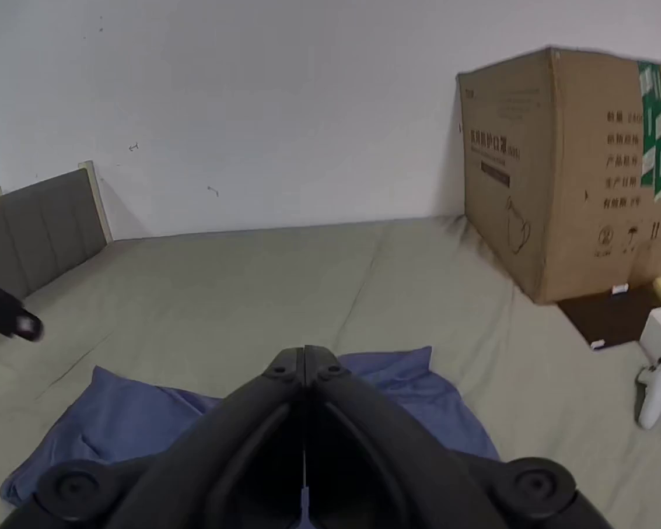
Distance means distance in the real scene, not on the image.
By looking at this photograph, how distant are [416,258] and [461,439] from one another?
550 millimetres

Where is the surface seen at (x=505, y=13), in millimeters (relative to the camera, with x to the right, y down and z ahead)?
(628, -816, 804)

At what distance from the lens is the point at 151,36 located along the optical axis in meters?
0.920

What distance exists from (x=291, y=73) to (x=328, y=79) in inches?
4.95

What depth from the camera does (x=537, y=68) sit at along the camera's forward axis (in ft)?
1.491

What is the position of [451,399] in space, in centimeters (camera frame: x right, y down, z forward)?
(17.1, 19.3, 43.0)

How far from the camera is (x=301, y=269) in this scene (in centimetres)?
86.9

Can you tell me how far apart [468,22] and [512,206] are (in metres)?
0.672

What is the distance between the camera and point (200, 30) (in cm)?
91.1

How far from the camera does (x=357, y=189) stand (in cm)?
113.7

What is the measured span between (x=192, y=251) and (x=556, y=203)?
1.056 m

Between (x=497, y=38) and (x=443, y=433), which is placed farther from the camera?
(x=497, y=38)

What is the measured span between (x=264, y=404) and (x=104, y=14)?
1590 millimetres

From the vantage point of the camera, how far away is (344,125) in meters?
1.043

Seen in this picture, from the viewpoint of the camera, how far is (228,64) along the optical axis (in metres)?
0.967

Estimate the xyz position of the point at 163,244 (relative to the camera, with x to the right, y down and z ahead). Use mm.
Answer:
(-642, -65, 1170)

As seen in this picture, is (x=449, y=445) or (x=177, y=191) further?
(x=177, y=191)

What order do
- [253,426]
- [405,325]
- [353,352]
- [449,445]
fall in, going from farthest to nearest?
1. [405,325]
2. [353,352]
3. [449,445]
4. [253,426]

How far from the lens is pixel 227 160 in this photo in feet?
3.688

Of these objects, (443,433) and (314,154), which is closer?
(443,433)

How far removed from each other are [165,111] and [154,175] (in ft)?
0.875

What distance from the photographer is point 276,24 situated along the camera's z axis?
35.27 inches

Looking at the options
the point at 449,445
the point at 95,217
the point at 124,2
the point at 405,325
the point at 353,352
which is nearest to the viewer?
the point at 449,445
